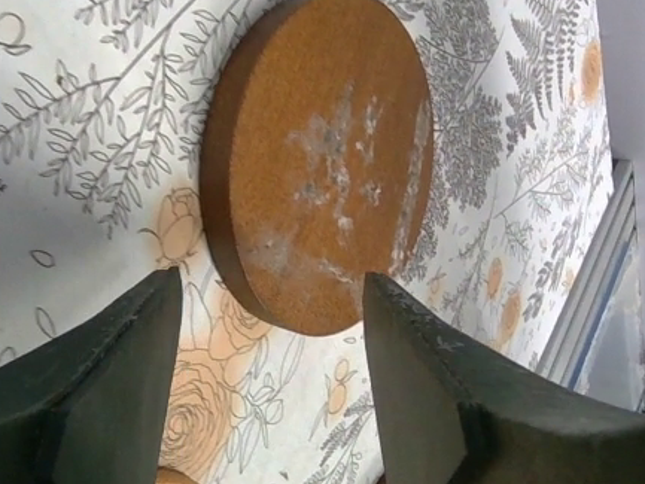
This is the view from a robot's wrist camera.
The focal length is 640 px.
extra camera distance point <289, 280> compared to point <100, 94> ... 5cm.
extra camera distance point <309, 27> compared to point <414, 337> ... 8cm.
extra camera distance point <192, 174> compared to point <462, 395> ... 9cm.
